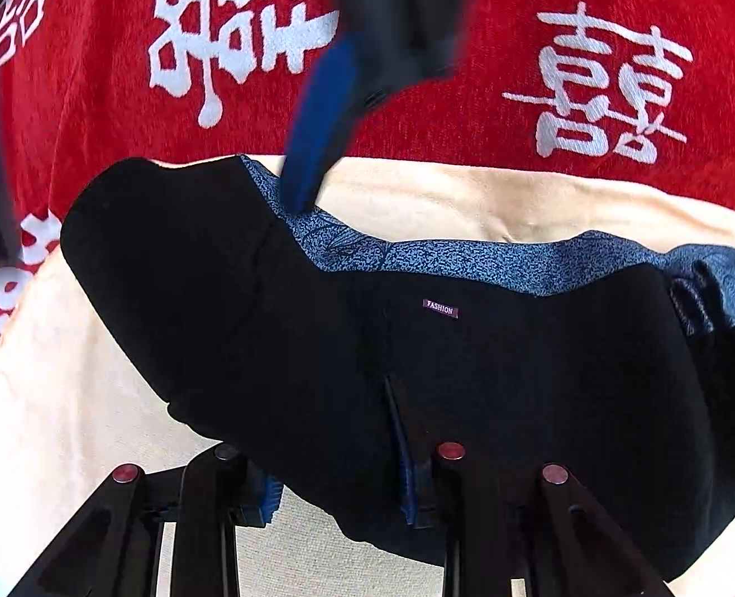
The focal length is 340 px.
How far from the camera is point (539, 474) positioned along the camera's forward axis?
6.5cm

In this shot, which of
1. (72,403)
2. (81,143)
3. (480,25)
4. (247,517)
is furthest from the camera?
(81,143)

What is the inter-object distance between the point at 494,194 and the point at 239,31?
9.74 inches

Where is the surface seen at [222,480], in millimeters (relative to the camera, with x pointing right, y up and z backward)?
(-32, -41, -65)

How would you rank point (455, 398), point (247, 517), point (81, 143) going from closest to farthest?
point (247, 517)
point (455, 398)
point (81, 143)

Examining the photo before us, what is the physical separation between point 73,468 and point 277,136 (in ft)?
0.985

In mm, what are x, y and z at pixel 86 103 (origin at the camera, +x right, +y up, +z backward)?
(-293, 209, -227)

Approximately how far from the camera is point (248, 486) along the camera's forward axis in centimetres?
6.8

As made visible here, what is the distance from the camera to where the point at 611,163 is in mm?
210

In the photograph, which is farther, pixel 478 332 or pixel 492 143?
pixel 492 143

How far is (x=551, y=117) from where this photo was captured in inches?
8.47

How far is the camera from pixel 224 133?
0.265 meters

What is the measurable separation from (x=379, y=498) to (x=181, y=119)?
0.331m

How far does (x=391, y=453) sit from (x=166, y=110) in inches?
13.14

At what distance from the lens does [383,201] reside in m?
0.269

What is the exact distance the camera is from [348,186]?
27.6 centimetres

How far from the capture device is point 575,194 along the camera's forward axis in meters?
0.220

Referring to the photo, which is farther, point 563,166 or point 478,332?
point 563,166

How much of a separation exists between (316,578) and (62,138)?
47.6 centimetres

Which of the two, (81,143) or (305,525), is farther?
(81,143)

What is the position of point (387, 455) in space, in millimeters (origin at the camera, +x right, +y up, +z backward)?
(6, -43, -87)

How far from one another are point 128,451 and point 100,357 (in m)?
0.078

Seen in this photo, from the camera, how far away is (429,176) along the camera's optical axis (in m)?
0.269
